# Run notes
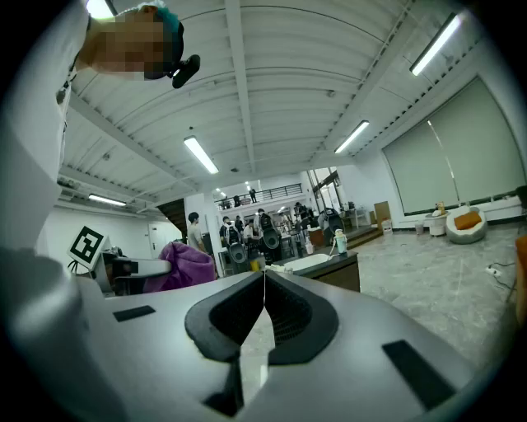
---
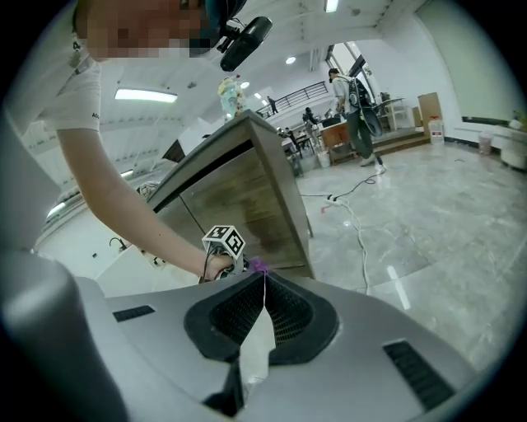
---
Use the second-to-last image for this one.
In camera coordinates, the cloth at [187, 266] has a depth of nineteen centimetres.
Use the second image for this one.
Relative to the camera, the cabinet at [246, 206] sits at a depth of thirty-nine centimetres.
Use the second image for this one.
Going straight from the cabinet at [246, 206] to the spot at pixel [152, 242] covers twenty-seven centimetres.
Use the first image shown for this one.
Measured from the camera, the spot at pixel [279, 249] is two hundred ninety-eight centimetres away.
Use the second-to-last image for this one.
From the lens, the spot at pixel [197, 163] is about two hundred sixty-one centimetres away.
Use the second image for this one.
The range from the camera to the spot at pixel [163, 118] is two hundred twenty-five centimetres.
